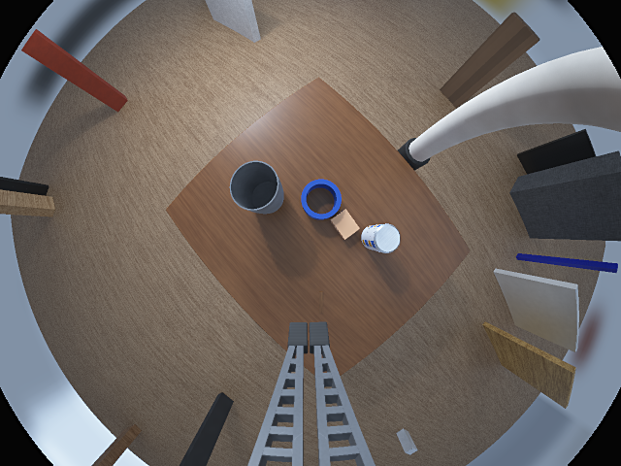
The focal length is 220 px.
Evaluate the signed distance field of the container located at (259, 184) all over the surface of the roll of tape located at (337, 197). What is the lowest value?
About 44mm
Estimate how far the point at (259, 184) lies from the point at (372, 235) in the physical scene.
About 326mm
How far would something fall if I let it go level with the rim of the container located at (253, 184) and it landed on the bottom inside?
About 153mm
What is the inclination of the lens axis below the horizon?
About 89°
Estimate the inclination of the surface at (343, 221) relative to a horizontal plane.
About 0°
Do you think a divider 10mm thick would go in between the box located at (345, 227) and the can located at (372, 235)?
Yes
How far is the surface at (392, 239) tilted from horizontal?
About 0°
